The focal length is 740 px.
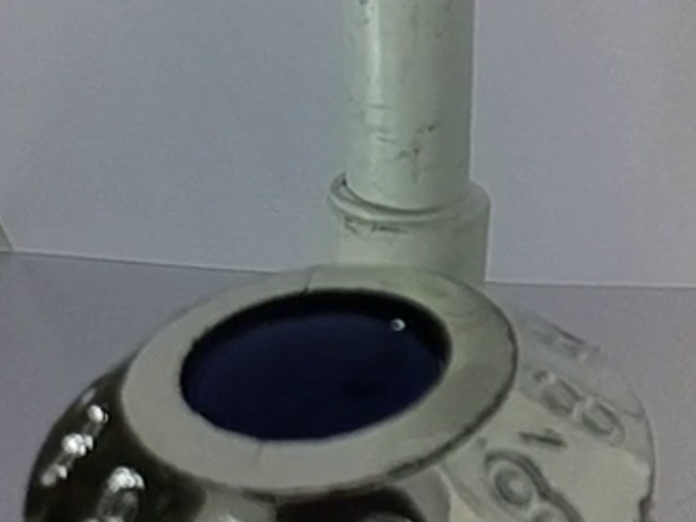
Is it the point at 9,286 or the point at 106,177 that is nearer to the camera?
the point at 106,177

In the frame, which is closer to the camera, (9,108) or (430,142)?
(430,142)

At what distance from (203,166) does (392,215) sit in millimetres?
618

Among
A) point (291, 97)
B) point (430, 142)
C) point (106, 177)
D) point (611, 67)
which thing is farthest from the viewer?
point (106, 177)

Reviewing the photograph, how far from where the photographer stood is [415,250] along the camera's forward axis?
141 millimetres

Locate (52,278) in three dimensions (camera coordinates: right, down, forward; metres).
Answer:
(-0.358, 0.025, 0.853)

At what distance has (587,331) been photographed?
0.76m

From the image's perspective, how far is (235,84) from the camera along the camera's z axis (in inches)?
25.43

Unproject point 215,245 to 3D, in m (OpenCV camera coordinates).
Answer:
(-0.149, -0.016, 0.827)

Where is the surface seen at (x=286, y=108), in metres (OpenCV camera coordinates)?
(-0.056, -0.137, 0.658)

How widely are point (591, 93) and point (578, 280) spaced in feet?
0.84

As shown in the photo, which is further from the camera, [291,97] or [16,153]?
[16,153]

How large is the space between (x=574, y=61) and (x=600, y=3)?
0.193 feet

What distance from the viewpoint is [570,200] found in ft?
2.29

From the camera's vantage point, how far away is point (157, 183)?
764 millimetres

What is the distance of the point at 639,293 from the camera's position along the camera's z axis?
0.78m

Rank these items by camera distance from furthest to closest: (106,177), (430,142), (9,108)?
(106,177) → (9,108) → (430,142)

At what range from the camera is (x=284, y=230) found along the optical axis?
789 mm

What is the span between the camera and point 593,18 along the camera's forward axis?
21.34 inches

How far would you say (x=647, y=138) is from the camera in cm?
62.7

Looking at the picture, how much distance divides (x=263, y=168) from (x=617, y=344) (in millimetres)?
408

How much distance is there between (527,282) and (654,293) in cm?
14.5

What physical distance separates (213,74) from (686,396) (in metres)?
0.56
